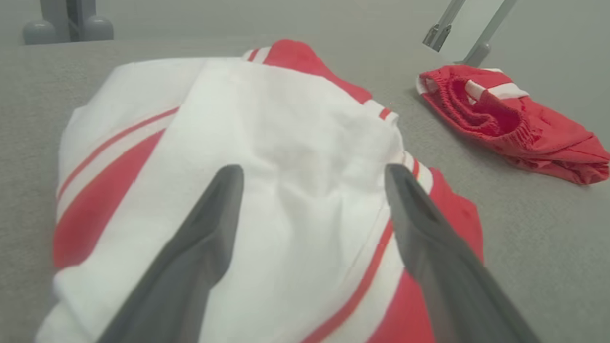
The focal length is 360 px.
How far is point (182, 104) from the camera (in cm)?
12.7
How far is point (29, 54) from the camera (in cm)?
21.8
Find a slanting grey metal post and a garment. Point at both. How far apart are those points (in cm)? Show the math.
Slanting grey metal post: pixel (44, 32), depth ≈ 45.6 cm
Garment: pixel (544, 143), depth ≈ 31.1 cm
Gap across the image ≈ 58.0 cm
Depth gap = 45.6 − 31.1 = 14.5 cm
Straight-line distance = √(gap across the image² + depth gap²) = √(58.0² + 14.5²) = 59.8 cm
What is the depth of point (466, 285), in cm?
6.5
